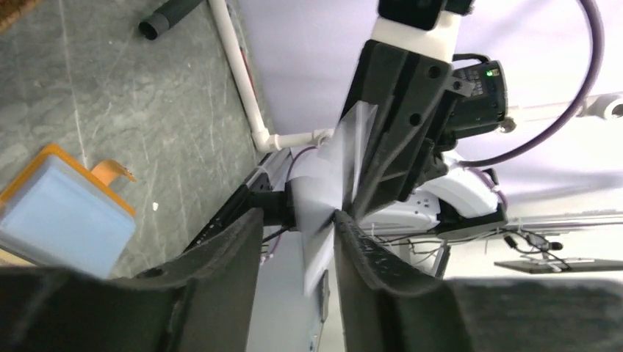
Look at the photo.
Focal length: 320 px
Between the spot at column 228, row 320 and the spot at column 550, row 50, the more distant from the lens is the spot at column 550, row 50.
Looking at the spot at column 161, row 207 and the spot at column 401, row 211, what sits nearer the lens is the spot at column 161, row 207.
The straight-line distance between the spot at column 550, row 50 and the spot at column 228, row 320 is 81.8 cm.
Behind the spot at column 170, row 274, at a greater camera distance, sits the spot at column 469, row 169, by 36.4 cm.
Judging by eye, the spot at column 238, row 136 is 58.1 cm from the camera.
The segment joining the spot at column 161, row 207 and the spot at column 170, row 274 has a length of 33.6 cm.
The straight-line distance between the spot at column 238, row 136 and the spot at column 469, row 169 is 38.6 cm.
